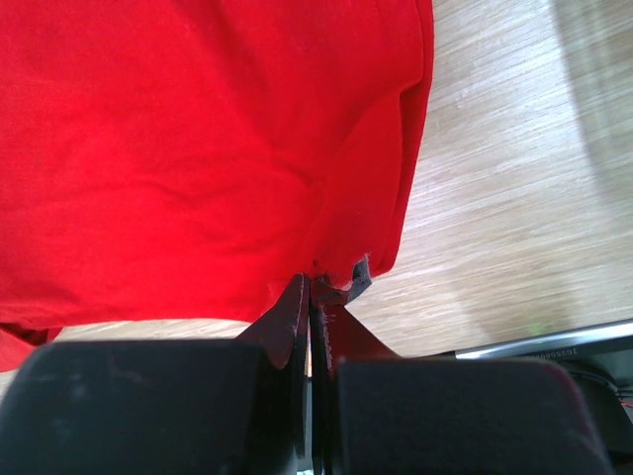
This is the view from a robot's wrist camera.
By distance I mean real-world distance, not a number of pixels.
range the spot at column 338, row 331 to the spot at column 175, row 170	198 millimetres
depth separation the spot at column 338, row 331 to the spot at column 175, row 170	159 millimetres
Distance (the spot at column 291, row 201, the spot at column 20, row 171)	202 millimetres
range delta the spot at column 20, row 171 minus the spot at column 226, row 70	64 millimetres
est. distance the spot at column 226, row 70 to the spot at column 483, row 155	148 millimetres
estimated depth of the spot at column 483, row 155	210 millimetres
depth of the spot at column 88, row 167	263 millimetres
